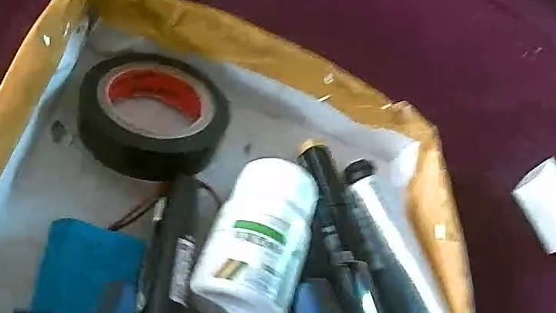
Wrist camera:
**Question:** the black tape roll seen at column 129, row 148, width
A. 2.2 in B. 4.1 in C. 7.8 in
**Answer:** A

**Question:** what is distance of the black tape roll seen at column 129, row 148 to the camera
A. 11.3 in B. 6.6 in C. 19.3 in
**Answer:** B

